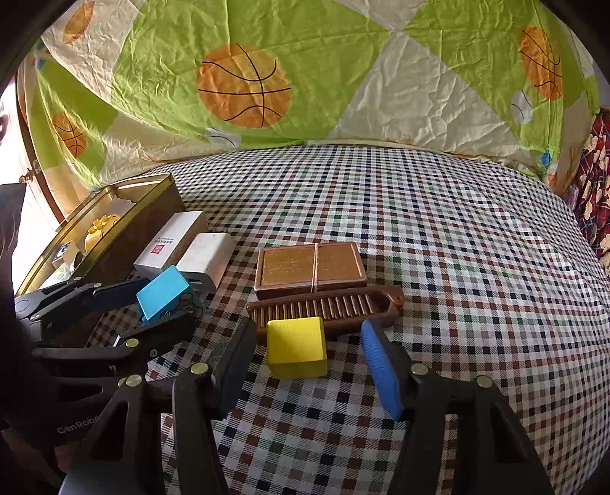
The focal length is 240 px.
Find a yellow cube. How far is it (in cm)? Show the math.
Location: (296, 347)
Edge pixels: (266, 351), (326, 346)
Apparent size = sqrt((326 - 266)**2 + (351 - 346)**2) = 60 px
True size ~ 2.9 cm
Distance = focal length * true size / apparent size = 240 * 2.9 / 60 = 11.6 cm
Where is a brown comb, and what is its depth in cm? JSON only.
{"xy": [328, 305], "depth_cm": 14.2}
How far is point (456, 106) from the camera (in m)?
0.254
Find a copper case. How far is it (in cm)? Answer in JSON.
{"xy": [309, 267], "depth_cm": 15.8}
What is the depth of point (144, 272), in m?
0.169
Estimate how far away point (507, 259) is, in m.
0.165
